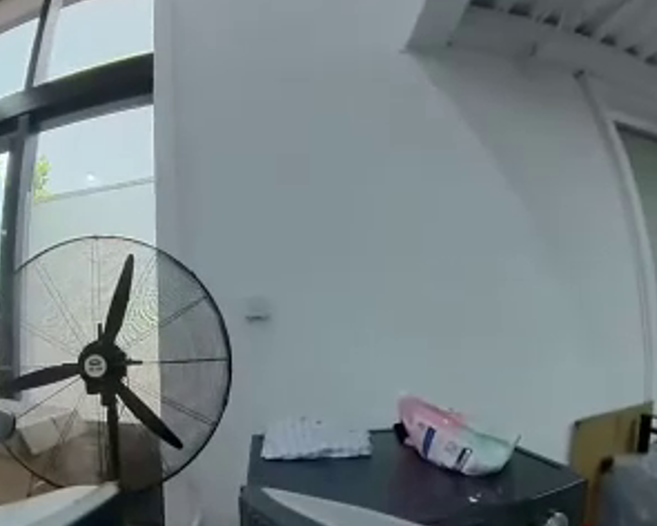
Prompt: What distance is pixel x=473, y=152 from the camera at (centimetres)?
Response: About 146.6 cm from the camera.

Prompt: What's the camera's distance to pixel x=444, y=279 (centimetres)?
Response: Its depth is about 130.4 cm.

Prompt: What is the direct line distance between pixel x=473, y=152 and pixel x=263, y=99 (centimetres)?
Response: 86.1 cm or so.

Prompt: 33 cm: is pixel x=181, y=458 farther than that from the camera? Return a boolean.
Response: true

